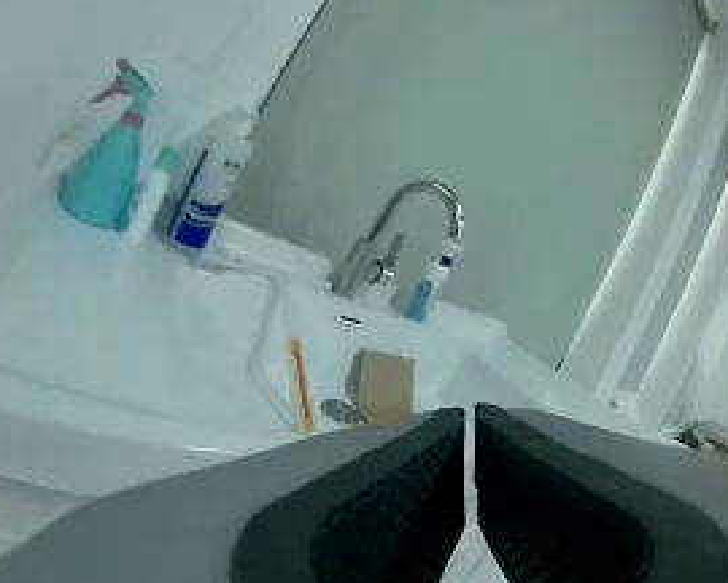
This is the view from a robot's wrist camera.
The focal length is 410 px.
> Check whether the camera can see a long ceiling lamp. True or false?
false
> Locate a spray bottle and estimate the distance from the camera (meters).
x=106, y=157, 0.48 m
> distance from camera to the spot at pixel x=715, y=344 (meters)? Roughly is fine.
2.49 m
